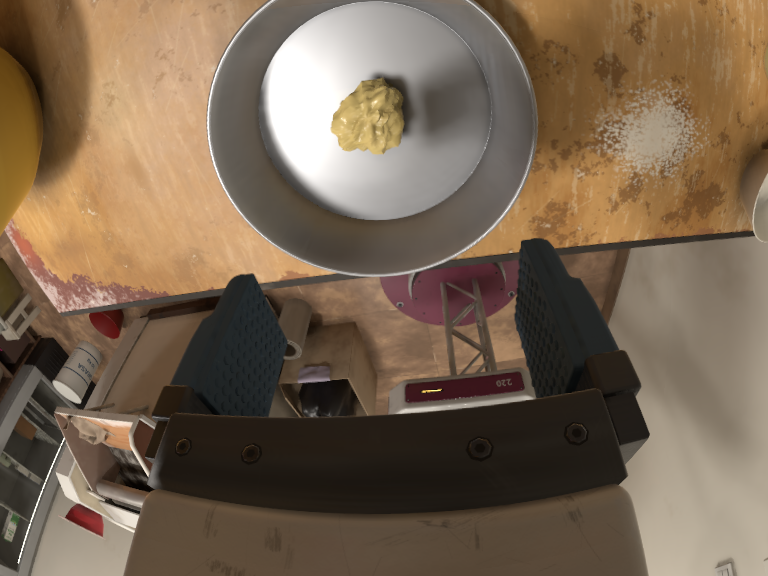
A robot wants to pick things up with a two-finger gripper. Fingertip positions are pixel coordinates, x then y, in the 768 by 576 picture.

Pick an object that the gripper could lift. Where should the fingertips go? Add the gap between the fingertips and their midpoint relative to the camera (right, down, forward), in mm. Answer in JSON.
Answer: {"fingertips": [[324, 100], [419, 128]], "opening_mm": 67, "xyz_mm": [-8, -117, 226]}

